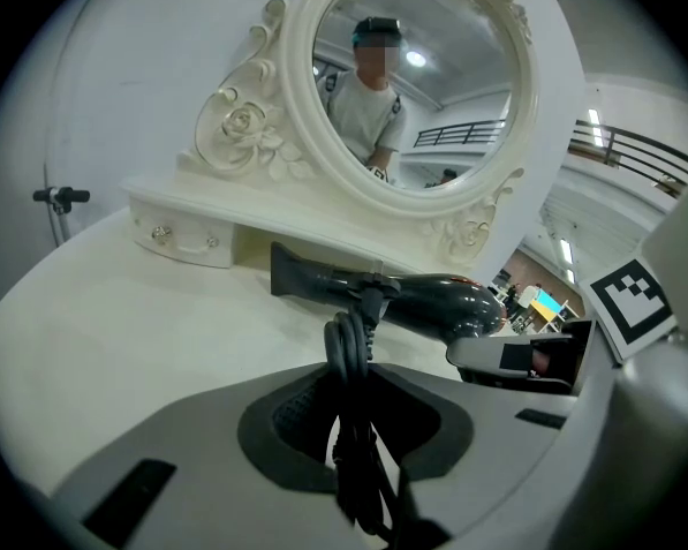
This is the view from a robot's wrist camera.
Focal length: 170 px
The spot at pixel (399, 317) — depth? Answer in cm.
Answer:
15.7 cm
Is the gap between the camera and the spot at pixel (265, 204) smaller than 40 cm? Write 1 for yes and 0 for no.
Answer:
1
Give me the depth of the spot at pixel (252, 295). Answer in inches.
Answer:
8.1 in
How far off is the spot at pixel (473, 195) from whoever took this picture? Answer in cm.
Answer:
30.3 cm
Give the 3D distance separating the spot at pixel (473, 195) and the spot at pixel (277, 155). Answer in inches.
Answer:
15.4 in
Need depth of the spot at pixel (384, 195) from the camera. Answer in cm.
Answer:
28.4 cm
